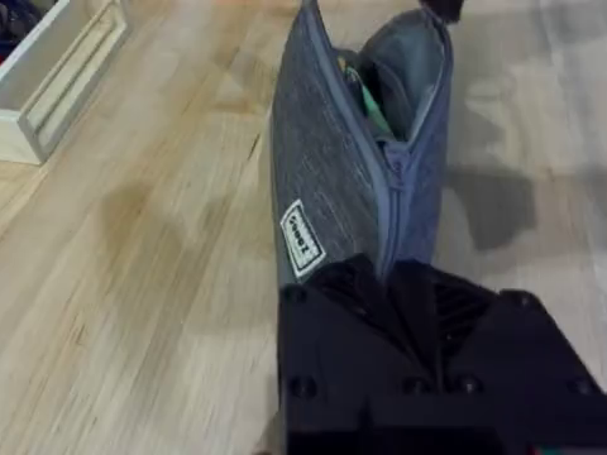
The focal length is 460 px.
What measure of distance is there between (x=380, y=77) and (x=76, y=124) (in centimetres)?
23.2

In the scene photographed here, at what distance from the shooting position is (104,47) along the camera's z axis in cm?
39.4

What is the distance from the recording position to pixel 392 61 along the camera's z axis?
31.5 centimetres

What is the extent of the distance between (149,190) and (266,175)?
0.081 meters

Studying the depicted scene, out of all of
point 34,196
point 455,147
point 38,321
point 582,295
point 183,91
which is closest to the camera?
point 38,321

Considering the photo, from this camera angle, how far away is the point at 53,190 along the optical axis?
30.7cm

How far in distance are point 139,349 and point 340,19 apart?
0.361m

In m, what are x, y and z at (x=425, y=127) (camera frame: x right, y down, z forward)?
(0.060, -0.049, 0.233)

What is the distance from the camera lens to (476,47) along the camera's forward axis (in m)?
0.428

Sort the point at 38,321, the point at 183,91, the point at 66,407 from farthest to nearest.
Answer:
the point at 183,91 > the point at 38,321 > the point at 66,407

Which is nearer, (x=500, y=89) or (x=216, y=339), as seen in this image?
(x=216, y=339)

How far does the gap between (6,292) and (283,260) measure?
0.165 metres

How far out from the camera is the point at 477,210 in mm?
313

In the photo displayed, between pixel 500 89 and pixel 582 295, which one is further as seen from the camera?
pixel 500 89

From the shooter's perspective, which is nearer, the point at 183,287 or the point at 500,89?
the point at 183,287

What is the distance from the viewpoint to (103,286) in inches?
10.41

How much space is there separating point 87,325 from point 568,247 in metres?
0.292

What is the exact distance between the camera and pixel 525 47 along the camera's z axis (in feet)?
1.417

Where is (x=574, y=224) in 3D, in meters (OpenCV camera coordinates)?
(0.173, -0.002, 0.310)

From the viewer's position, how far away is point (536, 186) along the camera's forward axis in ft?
1.078

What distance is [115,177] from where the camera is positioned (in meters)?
0.316

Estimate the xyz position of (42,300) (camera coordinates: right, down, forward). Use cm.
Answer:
(-15.2, 4.2, 25.7)

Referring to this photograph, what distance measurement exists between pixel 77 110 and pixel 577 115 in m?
0.392
